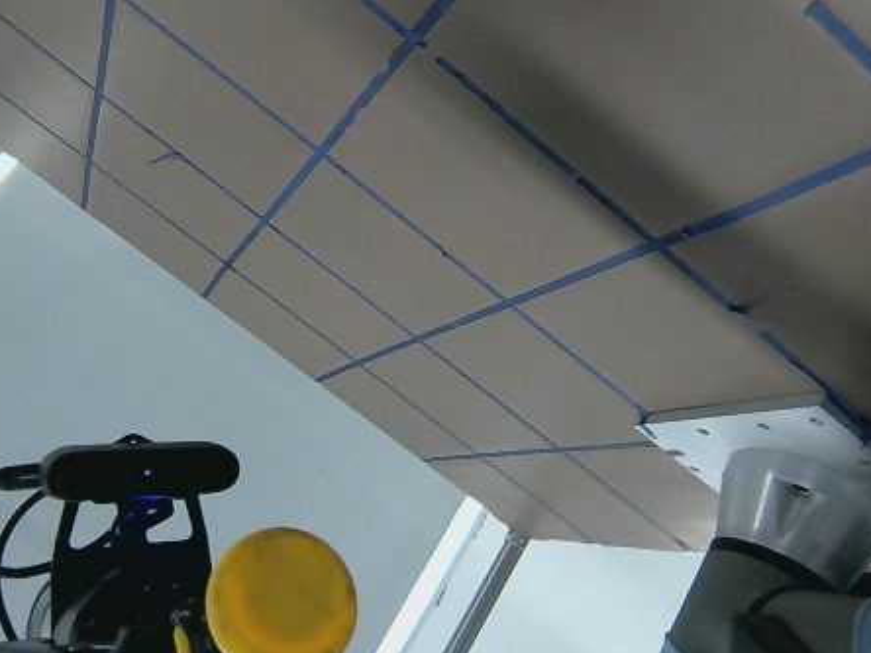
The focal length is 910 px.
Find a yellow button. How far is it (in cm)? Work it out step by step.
Position in the image: (283, 606)
Endpoints: (206, 605), (356, 605)
Size in pixels = 356 - 206 = 150 px
Real size ≈ 3.9 cm
Depth = focal length · real size / size in pixels = 910 · 3.9 / 150 = 23.7 cm
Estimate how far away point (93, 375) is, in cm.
256.6
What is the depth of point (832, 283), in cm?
61.7
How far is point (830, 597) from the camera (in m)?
0.69
